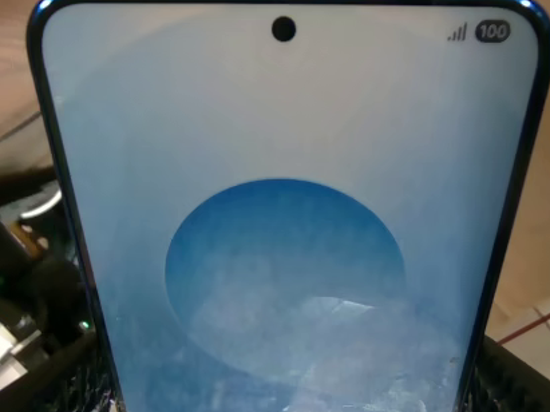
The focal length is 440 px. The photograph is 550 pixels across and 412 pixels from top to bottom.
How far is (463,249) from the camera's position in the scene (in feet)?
0.245

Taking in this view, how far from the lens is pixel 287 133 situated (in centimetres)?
6.9

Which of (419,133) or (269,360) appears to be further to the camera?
(269,360)

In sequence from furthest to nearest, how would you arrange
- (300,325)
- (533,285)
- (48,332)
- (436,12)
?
(533,285) → (48,332) → (300,325) → (436,12)

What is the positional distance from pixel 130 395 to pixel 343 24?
0.083 m

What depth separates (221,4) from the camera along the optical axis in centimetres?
6.2

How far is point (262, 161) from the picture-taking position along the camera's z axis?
7.1cm

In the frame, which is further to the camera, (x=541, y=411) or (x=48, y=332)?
(x=48, y=332)

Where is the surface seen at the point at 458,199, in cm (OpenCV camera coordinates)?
(3.1, -0.1, 7.1)

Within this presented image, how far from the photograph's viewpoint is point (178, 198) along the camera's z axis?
0.244ft

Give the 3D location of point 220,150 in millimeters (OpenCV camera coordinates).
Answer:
(-9, -9, 71)

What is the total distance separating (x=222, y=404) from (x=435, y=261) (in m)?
0.054

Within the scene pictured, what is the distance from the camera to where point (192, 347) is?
87mm

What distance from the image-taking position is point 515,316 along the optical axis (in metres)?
0.896

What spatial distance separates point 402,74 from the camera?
64mm

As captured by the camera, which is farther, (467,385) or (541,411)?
(467,385)

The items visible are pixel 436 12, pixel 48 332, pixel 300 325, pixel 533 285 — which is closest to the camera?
pixel 436 12

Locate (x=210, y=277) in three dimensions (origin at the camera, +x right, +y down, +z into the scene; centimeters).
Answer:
(-1.2, 1.3, 8.0)

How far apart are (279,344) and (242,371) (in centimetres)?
1.0

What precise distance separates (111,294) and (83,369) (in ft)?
0.046

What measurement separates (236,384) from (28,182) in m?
0.555

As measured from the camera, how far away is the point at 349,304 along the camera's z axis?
0.266 feet

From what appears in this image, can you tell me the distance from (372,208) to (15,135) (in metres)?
0.457
